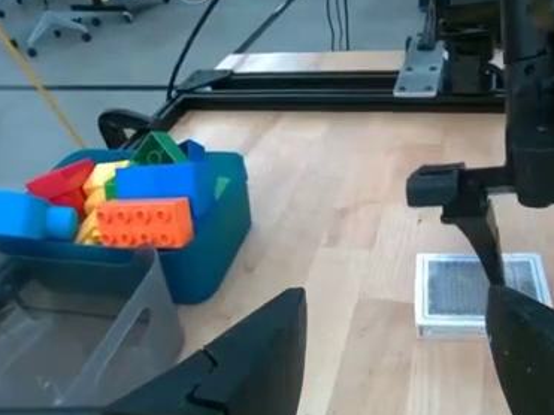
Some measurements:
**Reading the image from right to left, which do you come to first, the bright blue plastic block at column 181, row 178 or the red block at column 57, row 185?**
the bright blue plastic block

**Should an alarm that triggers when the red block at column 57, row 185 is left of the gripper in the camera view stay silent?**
no

